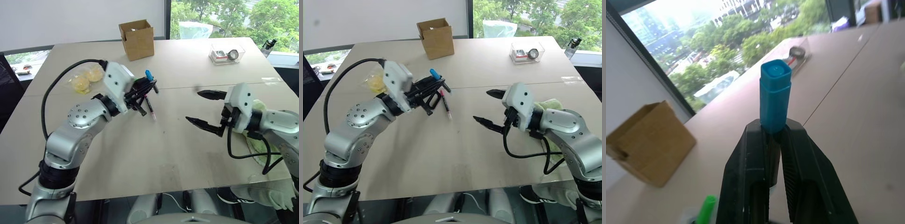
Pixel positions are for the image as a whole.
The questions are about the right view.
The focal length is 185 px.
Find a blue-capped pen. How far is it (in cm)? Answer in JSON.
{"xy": [774, 96], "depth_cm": 7.3}
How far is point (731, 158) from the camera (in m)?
0.07
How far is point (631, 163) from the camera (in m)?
0.37
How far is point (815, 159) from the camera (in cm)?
6.5
